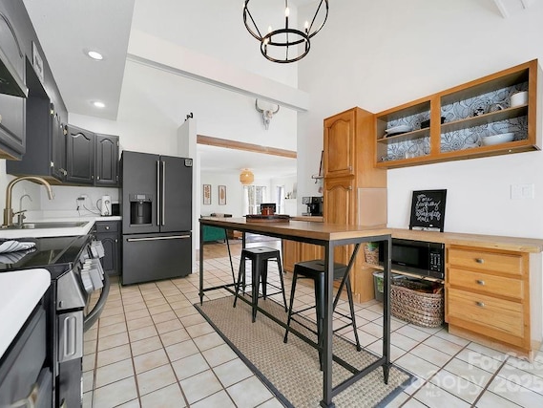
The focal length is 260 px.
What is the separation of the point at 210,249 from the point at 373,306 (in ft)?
14.6

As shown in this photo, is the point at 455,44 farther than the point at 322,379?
Yes

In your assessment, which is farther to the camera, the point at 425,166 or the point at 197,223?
the point at 197,223

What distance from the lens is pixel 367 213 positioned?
3.02 metres

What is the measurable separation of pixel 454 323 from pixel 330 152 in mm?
2094

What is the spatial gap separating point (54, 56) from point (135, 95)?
2110 millimetres

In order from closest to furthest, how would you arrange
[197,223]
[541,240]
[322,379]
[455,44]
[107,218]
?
1. [322,379]
2. [541,240]
3. [455,44]
4. [107,218]
5. [197,223]

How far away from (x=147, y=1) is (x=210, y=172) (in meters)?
7.14

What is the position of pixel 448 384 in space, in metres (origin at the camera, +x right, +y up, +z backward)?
(1.11, -1.14, -1.69)

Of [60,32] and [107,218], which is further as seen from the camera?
[107,218]

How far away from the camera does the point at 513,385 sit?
169 cm

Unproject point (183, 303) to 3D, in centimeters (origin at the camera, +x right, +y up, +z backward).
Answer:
(-101, -114, -292)

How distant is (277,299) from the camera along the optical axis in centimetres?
310

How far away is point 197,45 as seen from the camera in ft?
13.4

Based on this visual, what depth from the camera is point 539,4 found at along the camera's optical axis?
7.26 feet

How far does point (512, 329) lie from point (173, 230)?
12.2 ft

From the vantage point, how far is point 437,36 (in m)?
2.82

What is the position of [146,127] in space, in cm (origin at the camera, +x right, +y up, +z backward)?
(-218, 132, -440)

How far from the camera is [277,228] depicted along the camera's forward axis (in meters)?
1.70

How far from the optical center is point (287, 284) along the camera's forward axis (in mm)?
3733

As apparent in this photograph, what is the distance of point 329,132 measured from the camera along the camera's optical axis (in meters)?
3.27

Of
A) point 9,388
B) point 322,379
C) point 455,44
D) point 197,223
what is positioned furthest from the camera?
point 197,223

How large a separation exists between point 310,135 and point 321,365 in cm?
328
